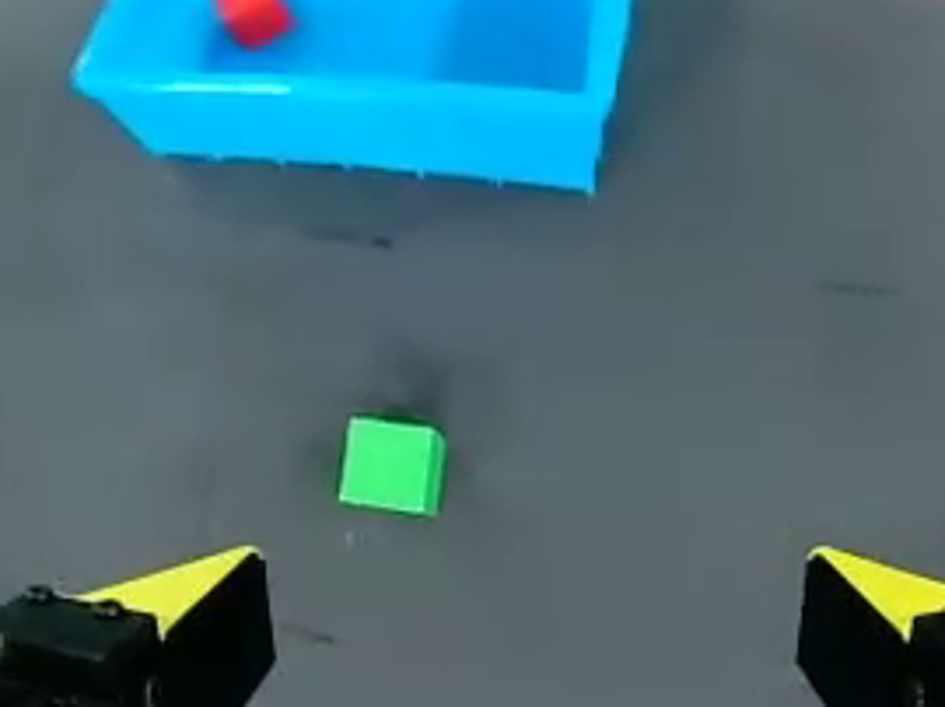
What does the green cube at column 393, row 470 measure across?

36 mm

At what distance from the camera does the green cube at column 393, row 470 appear?

239 mm

